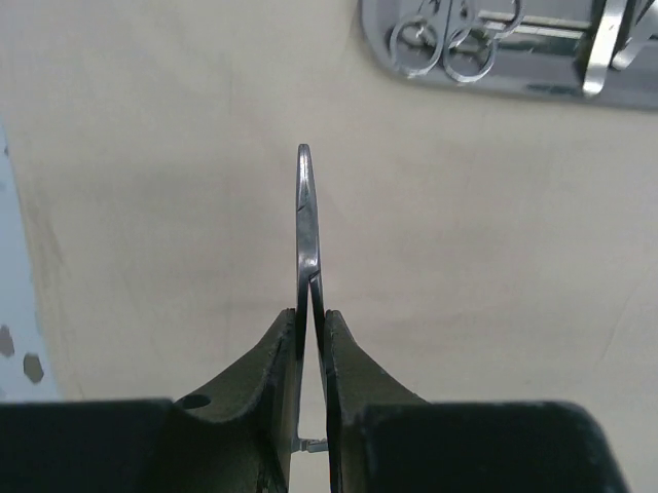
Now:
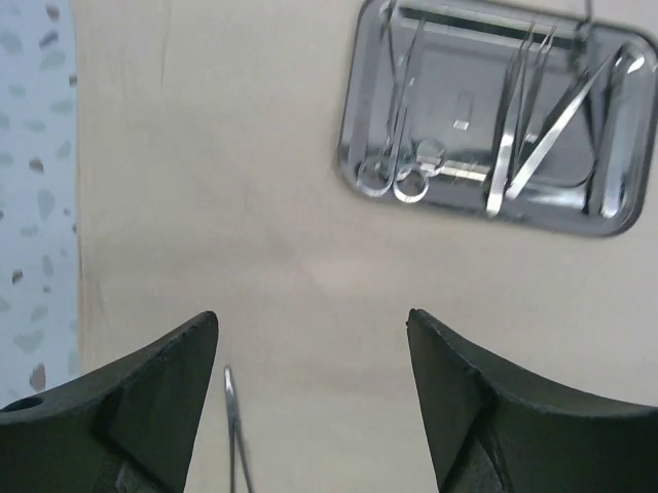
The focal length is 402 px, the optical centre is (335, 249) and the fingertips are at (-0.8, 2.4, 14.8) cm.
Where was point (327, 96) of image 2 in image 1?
out of view
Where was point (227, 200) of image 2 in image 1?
[204, 96]
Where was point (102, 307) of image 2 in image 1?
[58, 252]
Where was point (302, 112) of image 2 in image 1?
out of view
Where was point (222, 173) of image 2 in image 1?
[193, 55]
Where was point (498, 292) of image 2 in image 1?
[591, 206]
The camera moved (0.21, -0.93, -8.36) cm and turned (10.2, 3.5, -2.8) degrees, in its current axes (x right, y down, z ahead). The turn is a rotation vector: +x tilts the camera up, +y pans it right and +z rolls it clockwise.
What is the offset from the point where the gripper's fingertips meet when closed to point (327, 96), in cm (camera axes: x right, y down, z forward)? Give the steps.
Match in image 1: out of view, so can't triangulate
Estimated depth ~ 30.4 cm
Right of the camera = (x - centre x) * depth / focal length = (327 - 335) * 30.4 / 402 = -0.6 cm
Down from the camera = (y - centre y) * depth / focal length = (96 - 249) * 30.4 / 402 = -11.6 cm
From the fingertips = (right, down, depth) - fingertips = (-0.6, -11.6, 30.4) - (-0.8, 2.4, 14.8) = (0.2, -14.0, 15.6) cm
Between the fingers? no
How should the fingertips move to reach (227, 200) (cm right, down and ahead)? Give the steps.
Match in image 1: (204, 96)
Lens distortion: small
Without the rotation = (204, 96) rotated by (-10.2, -3.5, 2.8) degrees = (189, 165)
Shift in x = 189 - 227 = -38 px
Pixels from centre = 189 - 335 = -146 px
Depth = (focal length * move right - pixels from centre * move ahead) / shift = (402 * 0.21 - (-146) * (-8.36)) / (-38) = (84.42 - 1220.56) / (-38) = -1136.14 / (-38) = 29.9 cm
Right of the camera = (x - centre x) * depth / focal length = (227 - 335) * 29.9 / 402 = -8.0 cm
Down from the camera = (y - centre y) * depth / focal length = (200 - 249) * 29.9 / 402 = -3.6 cm
From the fingertips = (right, down, depth) - fingertips = (-8.0, -3.6, 29.9) - (-0.8, 2.4, 14.8) = (-7.2, -6.0, 15.1) cm
Between the fingers? no
